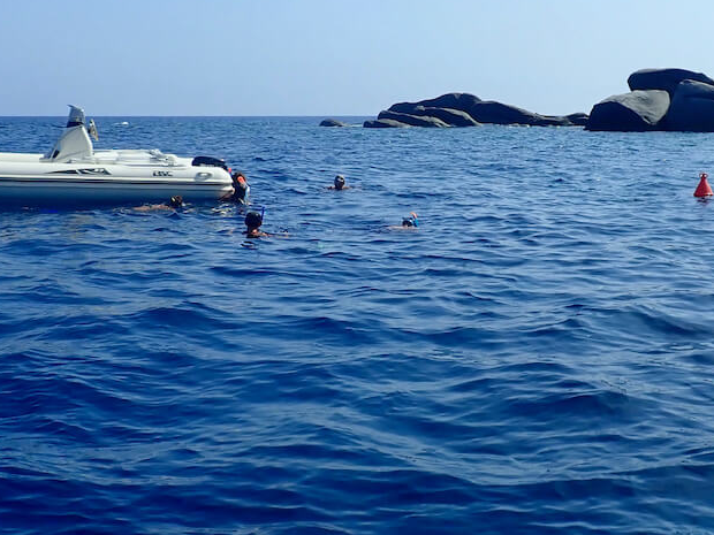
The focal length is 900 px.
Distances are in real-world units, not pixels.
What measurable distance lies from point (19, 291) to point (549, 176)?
2218cm

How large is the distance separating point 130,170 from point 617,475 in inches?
687

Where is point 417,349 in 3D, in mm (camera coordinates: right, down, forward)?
(609, 813, 9012)

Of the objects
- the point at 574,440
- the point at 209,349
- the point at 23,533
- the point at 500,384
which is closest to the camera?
the point at 23,533

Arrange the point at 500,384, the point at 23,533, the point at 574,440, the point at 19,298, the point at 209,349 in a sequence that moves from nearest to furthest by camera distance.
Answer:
the point at 23,533 → the point at 574,440 → the point at 500,384 → the point at 209,349 → the point at 19,298

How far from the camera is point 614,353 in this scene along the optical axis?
8.53 metres

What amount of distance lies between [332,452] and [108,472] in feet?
4.77

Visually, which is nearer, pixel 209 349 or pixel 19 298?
pixel 209 349

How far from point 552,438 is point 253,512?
2.24 metres

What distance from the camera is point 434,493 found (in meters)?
5.57

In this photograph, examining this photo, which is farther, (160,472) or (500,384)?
(500,384)

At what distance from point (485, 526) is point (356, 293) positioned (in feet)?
22.1

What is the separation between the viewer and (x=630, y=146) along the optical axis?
159 ft

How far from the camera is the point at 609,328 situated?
9502 mm

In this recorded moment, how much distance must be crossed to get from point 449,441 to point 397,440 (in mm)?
370

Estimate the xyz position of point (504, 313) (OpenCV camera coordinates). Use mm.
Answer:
(1720, 534, 10397)

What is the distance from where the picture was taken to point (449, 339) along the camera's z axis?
9.30m

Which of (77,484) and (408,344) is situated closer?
(77,484)

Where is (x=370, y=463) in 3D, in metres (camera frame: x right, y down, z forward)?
(0.09, 1.30, 6.07)

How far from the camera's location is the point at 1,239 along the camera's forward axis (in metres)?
16.5

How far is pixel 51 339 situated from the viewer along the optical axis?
377 inches

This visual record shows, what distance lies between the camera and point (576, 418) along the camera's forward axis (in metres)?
6.79

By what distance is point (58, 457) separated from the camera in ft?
20.8
